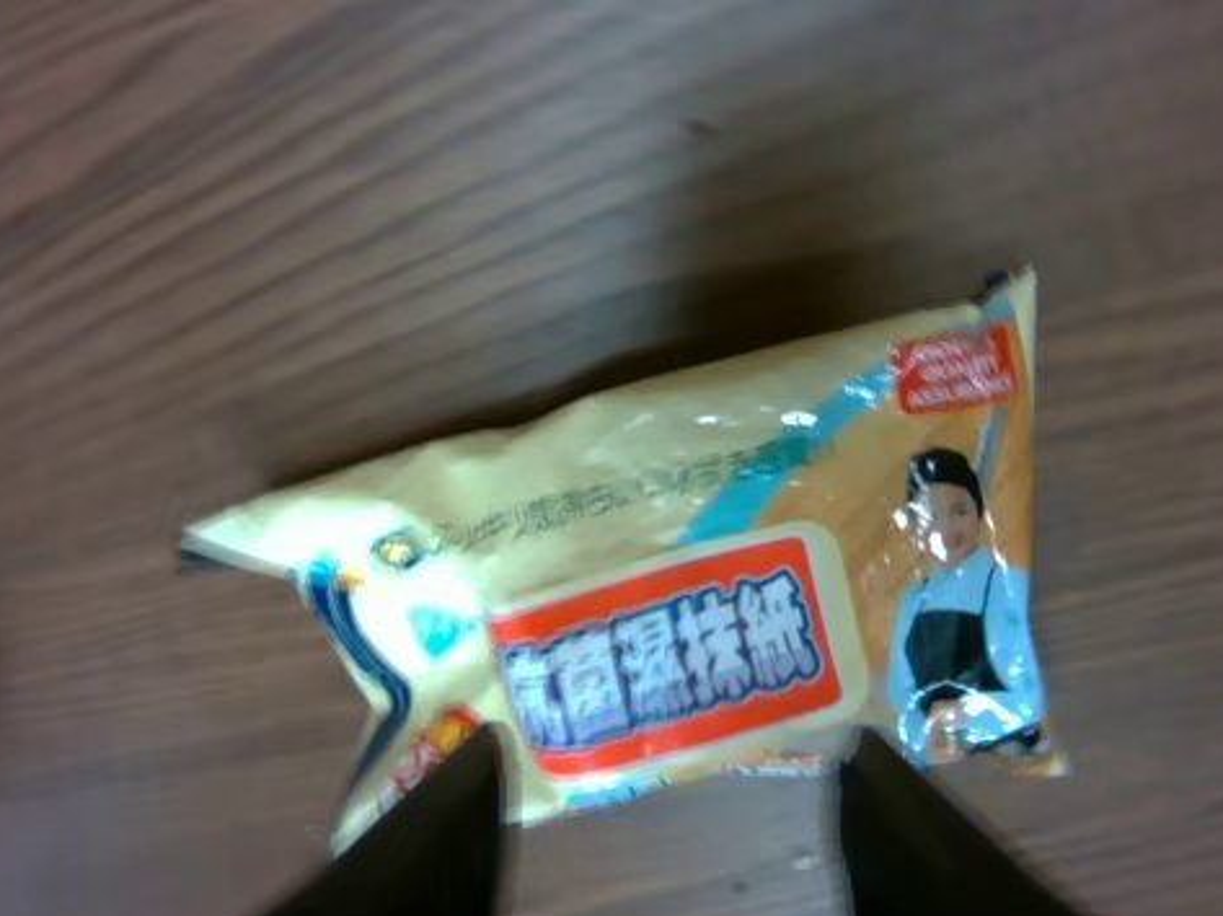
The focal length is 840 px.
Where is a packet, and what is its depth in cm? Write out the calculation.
Pixel: (686, 578)
Edge pixels: (604, 395), (714, 772)
Apparent size = √((714 − 604)² + (772 − 395)²) = 393 px
Actual size ≈ 8.4 cm
Depth = focal length × actual size ÷ apparent size = 840 × 8.4 ÷ 393 = 18.0 cm
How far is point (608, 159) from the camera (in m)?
0.197
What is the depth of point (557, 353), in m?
0.217
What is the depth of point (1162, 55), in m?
0.180
